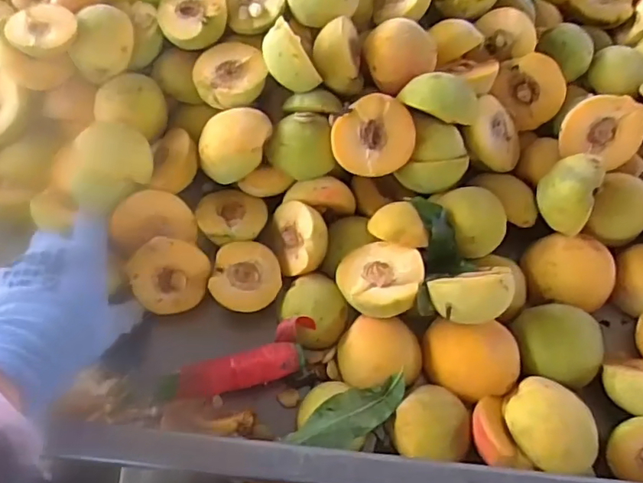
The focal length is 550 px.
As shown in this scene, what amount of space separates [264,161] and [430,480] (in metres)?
0.262

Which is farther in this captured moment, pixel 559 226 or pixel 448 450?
pixel 559 226

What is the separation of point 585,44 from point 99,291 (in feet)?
1.615

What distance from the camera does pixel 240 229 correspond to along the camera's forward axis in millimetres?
437

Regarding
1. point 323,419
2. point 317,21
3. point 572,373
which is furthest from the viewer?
point 317,21

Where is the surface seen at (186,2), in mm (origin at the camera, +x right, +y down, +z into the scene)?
(-113, -199, 453)

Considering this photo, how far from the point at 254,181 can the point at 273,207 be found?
1.08 inches

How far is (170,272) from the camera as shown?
0.414m

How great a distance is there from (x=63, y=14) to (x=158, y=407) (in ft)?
1.018

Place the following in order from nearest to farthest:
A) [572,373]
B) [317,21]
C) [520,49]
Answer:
[572,373], [317,21], [520,49]

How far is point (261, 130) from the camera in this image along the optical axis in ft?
1.404

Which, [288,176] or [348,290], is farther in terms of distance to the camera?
[288,176]

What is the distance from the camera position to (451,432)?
0.390m

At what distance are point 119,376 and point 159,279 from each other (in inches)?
2.99

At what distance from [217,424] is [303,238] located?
0.150 meters

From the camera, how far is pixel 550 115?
50.0 cm

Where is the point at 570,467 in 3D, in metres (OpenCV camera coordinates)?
(0.164, 0.149, 0.375)

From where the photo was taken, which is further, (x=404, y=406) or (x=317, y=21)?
(x=317, y=21)

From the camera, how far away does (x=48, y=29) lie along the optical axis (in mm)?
415

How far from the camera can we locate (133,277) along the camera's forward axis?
0.411 m

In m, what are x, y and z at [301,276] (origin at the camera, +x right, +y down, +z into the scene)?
(-0.016, 0.028, 0.431)

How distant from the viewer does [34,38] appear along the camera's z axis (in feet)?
1.325

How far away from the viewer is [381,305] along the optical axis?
39.4 cm
